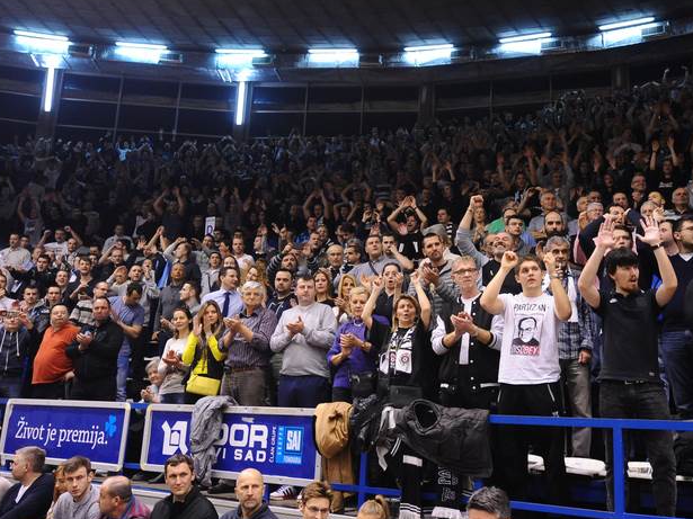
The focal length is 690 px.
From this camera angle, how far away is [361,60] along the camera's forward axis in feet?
63.0

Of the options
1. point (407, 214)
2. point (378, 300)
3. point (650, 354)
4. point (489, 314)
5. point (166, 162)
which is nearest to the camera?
point (650, 354)

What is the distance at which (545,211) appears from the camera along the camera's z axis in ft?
27.2

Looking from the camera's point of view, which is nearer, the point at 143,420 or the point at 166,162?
the point at 143,420

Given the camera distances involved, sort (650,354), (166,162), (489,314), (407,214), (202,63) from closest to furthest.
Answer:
1. (650,354)
2. (489,314)
3. (407,214)
4. (166,162)
5. (202,63)

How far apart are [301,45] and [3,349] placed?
13.0 metres

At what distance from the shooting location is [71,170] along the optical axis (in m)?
16.8

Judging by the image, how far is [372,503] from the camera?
4.34 metres

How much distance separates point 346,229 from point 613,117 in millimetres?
4956

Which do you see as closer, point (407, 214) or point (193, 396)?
point (193, 396)

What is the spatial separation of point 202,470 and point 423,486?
1969 millimetres

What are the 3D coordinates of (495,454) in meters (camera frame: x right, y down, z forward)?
(0.98, 1.28, 4.48)

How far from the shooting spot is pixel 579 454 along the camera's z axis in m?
4.82

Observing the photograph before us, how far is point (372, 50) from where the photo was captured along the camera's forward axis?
62.4ft

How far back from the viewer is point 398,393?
4.96 meters

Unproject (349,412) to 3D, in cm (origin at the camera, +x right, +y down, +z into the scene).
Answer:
(3, 114, 516)

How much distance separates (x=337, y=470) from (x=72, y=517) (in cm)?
243

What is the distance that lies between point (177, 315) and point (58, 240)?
723 centimetres

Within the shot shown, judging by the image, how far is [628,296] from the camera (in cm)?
437

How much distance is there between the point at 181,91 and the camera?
834 inches

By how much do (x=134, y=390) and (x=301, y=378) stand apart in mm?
3055

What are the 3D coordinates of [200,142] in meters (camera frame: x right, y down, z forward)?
(-4.28, -3.45, 20.82)

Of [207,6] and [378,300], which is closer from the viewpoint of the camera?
[378,300]
